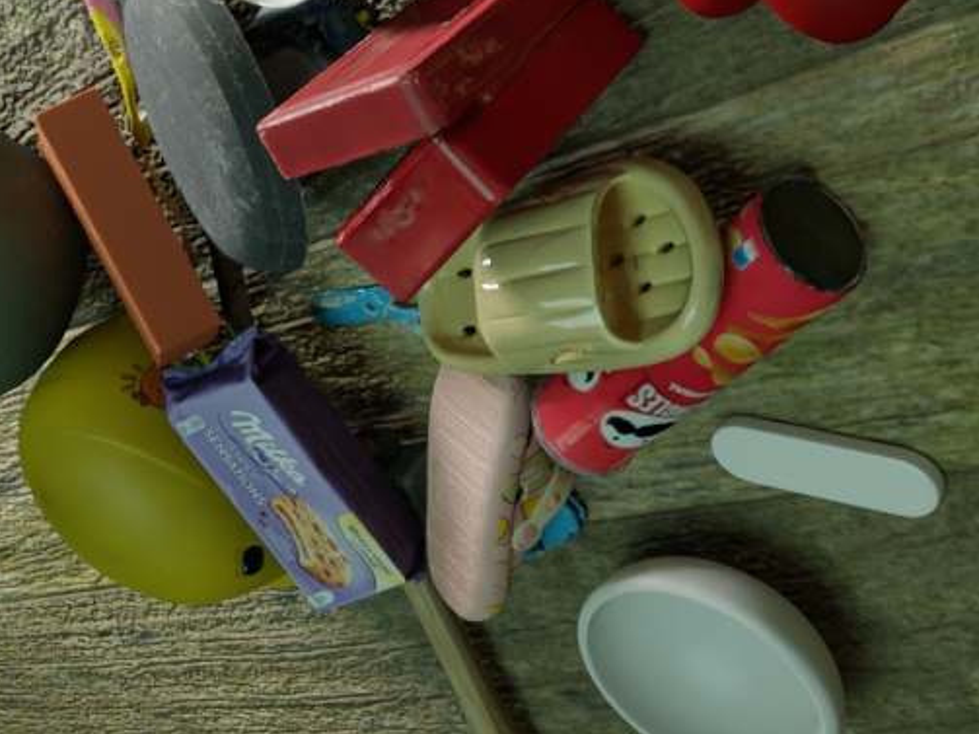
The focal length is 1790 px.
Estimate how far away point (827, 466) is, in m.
1.01
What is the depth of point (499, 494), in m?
1.10
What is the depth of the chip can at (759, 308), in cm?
97.6
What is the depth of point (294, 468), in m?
1.16
